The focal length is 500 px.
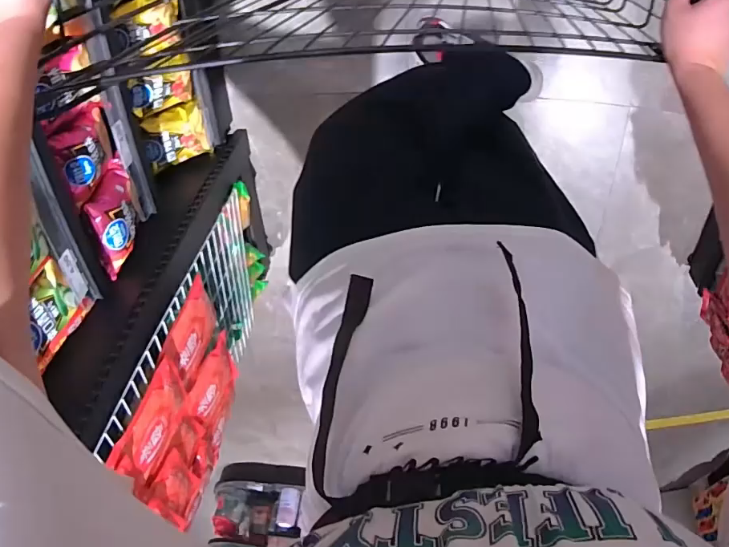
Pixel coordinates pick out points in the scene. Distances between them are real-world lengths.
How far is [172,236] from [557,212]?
0.710 m

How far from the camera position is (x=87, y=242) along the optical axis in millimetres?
730

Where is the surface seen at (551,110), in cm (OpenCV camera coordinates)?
(47.2, -39.6, 111.8)

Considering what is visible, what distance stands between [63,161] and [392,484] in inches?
26.39

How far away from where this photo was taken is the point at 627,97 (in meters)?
1.097

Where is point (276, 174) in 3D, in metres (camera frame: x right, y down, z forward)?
(-0.249, -0.278, 1.358)

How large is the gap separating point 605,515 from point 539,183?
50.0 centimetres

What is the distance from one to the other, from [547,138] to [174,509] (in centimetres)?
117.7

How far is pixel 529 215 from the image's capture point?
0.577 meters

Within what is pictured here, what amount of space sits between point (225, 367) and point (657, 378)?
5.295ft

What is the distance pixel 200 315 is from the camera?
2.954 ft

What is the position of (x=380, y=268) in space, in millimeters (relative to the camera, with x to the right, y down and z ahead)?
(17, -6, 513)

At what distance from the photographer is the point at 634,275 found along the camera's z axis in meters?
1.414

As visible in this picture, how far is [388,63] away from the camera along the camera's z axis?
3.615 feet

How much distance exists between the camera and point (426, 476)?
335 mm

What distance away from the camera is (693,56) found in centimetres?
33.6

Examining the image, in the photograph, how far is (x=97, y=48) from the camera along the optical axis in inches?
26.37
